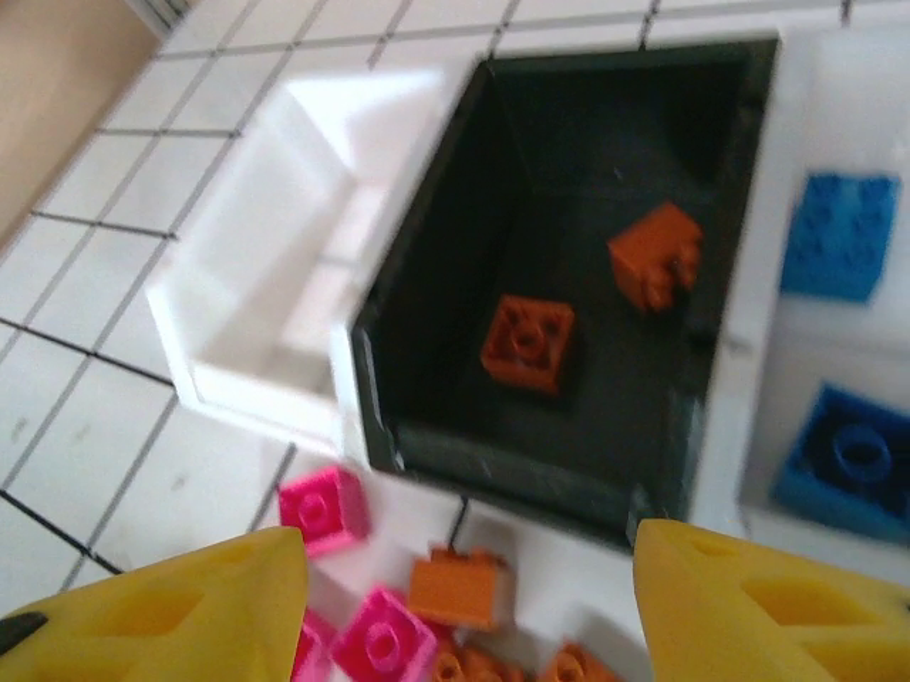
How long is the black tray at [560, 148], as best you can tell? Use inches. Round it.
Answer:
It's 7 inches long.
Need the closer of the black tray at [560, 148] and the blue lego at [845, 213] to the camera.
Answer:
I'd say the blue lego.
Find the depth of the adjoining white tray at [276, 256]. Use inches. Round it.
Answer:
12 inches from the camera.
What gripper opening do I need for the orange-brown brick at [465, 590]? Use inches. Round it.
Answer:
That'd be about 1 inch.
Would you mind estimating how wide the black tray at [560, 148] is? Use inches. Round it.
Answer:
Best guess: 5 inches.
Give the depth of the orange-brown brick at [465, 590] relative to the camera. Use inches. Round it.
Answer:
I'd estimate 8 inches.
The blue lego at [845, 213] from the adjoining white tray at [276, 256], distance? Use inches. Round it.
Answer:
About 11 inches.
